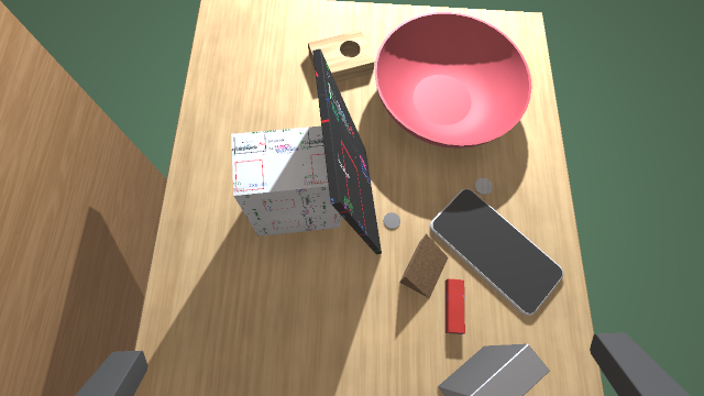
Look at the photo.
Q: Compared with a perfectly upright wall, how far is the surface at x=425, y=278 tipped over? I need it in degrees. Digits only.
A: 44
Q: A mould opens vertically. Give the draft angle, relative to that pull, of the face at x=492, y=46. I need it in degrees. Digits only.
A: 28
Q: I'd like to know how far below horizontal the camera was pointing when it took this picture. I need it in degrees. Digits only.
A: 70
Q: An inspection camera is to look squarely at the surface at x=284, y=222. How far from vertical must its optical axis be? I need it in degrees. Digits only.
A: 90
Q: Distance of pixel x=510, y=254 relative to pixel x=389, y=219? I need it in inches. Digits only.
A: 6
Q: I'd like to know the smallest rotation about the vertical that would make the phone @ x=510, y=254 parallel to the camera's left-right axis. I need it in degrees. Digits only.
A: 44
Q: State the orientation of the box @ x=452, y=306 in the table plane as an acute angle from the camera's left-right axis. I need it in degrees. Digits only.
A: 86
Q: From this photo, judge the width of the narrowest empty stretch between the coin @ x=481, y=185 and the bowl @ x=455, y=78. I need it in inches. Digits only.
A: 2
